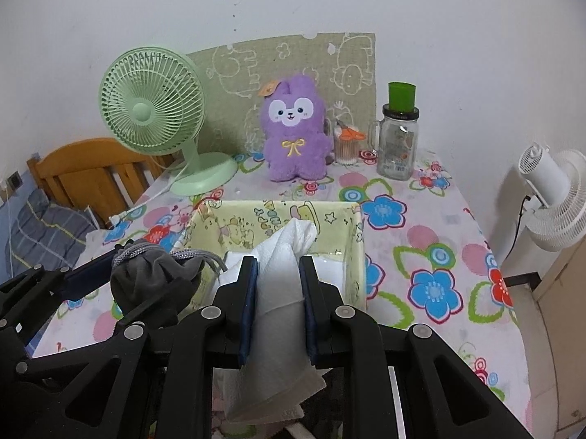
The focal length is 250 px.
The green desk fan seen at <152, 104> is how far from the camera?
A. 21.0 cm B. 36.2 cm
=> B
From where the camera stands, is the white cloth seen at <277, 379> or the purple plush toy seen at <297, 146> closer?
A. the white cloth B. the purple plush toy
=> A
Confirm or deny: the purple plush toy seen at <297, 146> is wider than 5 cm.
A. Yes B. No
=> A
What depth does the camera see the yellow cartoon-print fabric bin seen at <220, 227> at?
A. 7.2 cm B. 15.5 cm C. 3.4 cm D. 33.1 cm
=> D
